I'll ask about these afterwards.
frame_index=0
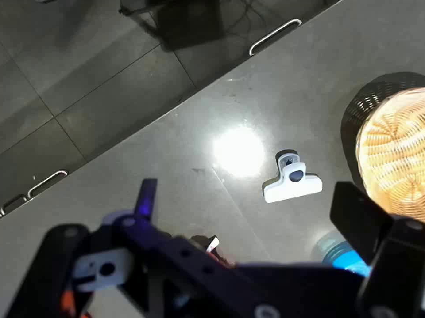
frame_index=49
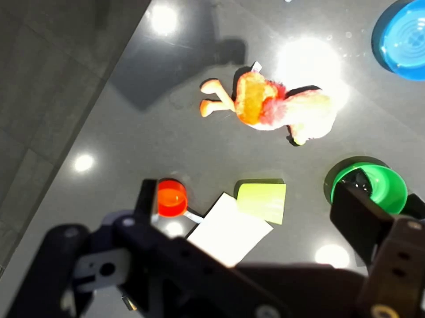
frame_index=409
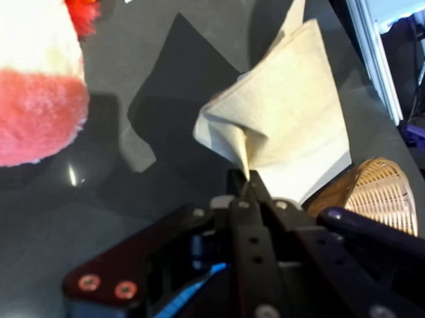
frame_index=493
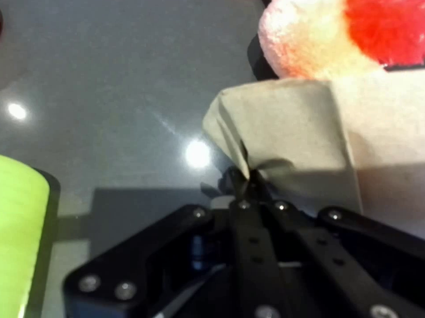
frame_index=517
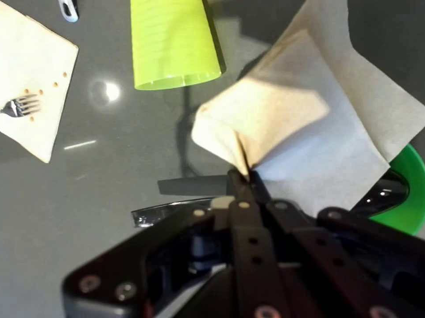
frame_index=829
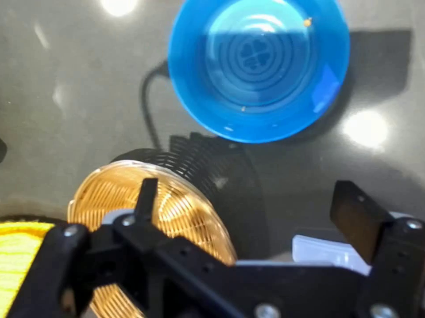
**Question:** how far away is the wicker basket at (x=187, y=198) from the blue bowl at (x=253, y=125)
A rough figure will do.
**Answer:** 4 in

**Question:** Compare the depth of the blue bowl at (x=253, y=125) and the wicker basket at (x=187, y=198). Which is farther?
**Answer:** It's the wicker basket.

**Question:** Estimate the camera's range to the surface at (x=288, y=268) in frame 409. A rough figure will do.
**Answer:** I'd say 4 in.

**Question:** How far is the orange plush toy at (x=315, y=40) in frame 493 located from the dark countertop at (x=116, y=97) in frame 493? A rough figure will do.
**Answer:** They're about 6 in apart.

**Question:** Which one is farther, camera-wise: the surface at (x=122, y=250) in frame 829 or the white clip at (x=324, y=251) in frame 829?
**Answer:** The white clip at (x=324, y=251) in frame 829 is more distant.

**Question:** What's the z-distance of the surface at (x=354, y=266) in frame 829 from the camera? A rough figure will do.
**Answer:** Looks like 12 in.

